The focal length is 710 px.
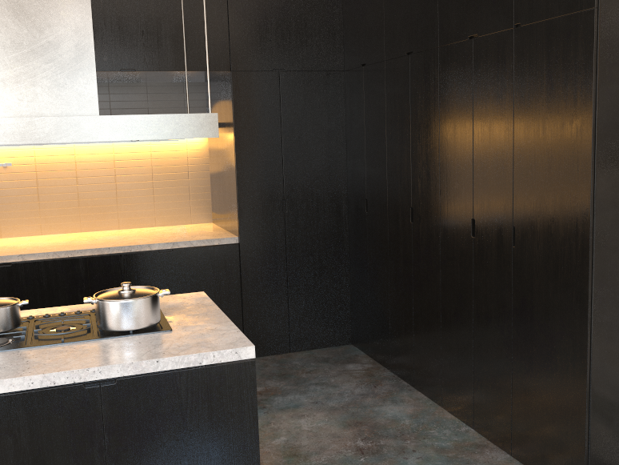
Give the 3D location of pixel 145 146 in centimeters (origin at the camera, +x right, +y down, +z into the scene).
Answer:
(-138, -73, 603)

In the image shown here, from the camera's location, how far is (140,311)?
9.08ft

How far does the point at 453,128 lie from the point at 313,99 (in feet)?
5.45

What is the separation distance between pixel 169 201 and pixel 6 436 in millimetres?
3936

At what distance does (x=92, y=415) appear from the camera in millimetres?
2411

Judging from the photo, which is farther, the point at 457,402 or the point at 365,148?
the point at 365,148

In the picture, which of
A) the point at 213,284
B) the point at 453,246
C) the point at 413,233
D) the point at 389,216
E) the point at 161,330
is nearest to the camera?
the point at 161,330

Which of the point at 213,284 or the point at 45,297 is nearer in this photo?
the point at 45,297

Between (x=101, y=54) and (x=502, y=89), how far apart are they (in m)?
2.79

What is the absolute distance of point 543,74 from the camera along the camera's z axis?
3214mm

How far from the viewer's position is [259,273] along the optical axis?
214 inches

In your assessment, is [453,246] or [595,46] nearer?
[595,46]

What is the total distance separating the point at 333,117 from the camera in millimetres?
5468

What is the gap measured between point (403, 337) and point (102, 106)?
10.2 feet

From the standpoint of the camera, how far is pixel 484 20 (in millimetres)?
3625

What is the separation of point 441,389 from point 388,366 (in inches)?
30.7

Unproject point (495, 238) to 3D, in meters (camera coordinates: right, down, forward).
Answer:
(0.97, 0.03, 3.68)

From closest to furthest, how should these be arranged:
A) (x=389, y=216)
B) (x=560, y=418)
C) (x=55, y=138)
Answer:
1. (x=55, y=138)
2. (x=560, y=418)
3. (x=389, y=216)

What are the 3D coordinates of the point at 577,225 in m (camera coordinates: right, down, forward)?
(1.17, -0.03, 3.08)

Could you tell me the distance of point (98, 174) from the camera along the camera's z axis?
19.5 feet

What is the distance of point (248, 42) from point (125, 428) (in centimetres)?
343

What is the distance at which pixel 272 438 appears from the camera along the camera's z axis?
4.03m

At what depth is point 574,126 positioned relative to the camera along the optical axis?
3.04 m
